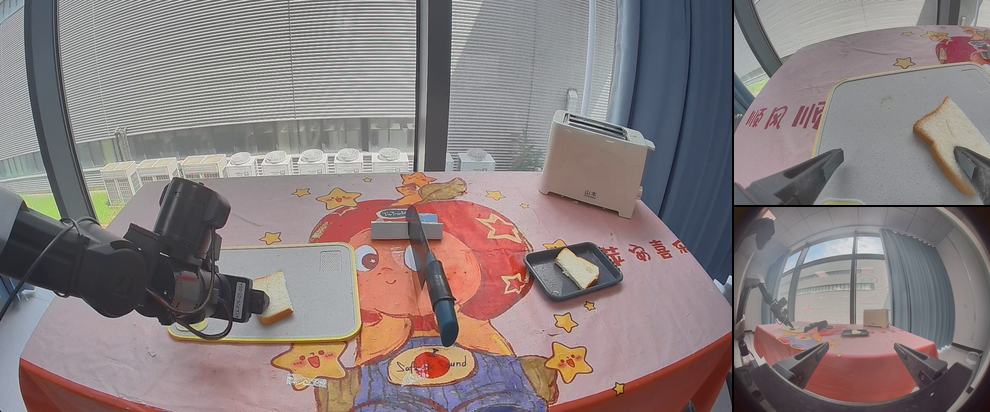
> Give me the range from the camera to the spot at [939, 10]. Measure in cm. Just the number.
49.4
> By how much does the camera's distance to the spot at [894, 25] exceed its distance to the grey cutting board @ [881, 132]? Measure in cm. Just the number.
52.6
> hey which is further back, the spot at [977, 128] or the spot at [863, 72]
spot at [863, 72]
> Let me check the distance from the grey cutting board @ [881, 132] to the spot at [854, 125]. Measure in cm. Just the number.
3.1
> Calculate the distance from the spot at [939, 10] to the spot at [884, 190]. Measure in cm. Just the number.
87.6
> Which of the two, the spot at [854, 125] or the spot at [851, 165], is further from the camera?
spot at [854, 125]
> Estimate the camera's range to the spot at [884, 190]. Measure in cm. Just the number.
8.2
